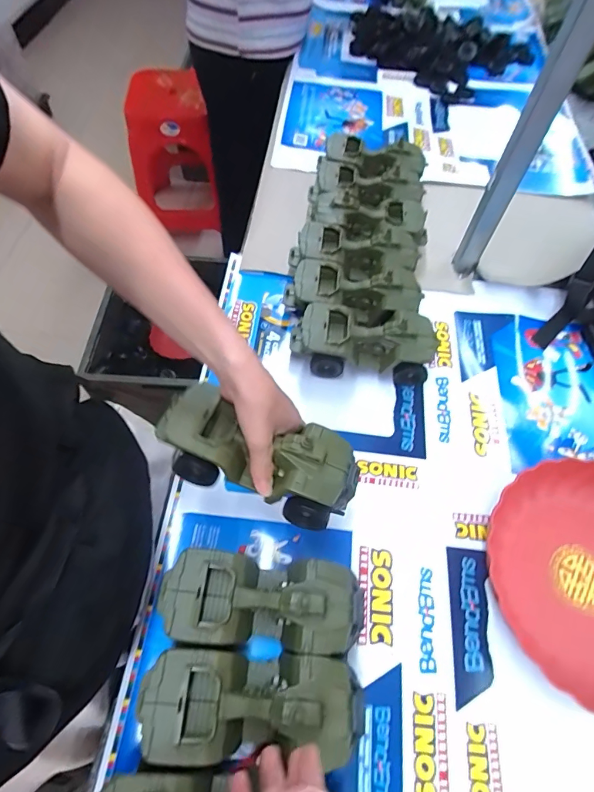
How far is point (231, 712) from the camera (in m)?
0.33
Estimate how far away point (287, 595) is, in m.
0.37
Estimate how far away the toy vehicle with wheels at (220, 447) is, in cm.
40.0
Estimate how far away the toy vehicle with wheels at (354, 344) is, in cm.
57.1
